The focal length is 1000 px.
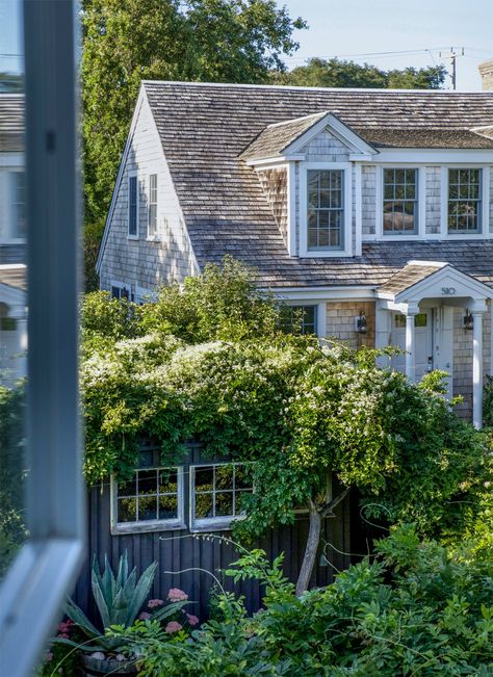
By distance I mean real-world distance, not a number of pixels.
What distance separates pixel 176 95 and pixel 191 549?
10244 millimetres

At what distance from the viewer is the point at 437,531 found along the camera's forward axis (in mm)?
10430

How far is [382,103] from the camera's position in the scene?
18797 millimetres

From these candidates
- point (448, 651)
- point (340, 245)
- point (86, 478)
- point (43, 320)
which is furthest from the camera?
point (340, 245)

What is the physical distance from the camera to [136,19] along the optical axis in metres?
26.4

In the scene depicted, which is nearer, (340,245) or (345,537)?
(345,537)

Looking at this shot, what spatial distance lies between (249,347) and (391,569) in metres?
2.87

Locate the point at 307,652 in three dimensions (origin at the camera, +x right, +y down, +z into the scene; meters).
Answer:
(0.34, 1.73, 5.49)

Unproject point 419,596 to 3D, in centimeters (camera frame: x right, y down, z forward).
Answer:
(103, 154, 595)

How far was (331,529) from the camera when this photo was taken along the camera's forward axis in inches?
428

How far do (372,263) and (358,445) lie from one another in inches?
271

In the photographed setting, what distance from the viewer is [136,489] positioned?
1018cm

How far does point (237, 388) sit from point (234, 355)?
50 centimetres

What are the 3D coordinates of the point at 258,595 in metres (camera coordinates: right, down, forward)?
(0.13, 2.71, 10.52)

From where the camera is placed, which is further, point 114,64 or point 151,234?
point 114,64

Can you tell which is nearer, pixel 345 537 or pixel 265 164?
pixel 345 537

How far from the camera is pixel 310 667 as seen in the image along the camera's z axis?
5246 millimetres

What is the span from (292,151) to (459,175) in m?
3.35

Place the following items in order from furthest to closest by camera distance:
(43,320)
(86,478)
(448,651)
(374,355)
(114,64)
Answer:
(114,64)
(374,355)
(86,478)
(448,651)
(43,320)

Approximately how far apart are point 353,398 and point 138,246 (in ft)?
33.1

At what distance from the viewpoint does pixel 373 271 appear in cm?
1645

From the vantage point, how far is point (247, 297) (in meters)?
14.5

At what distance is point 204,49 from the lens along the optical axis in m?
28.0
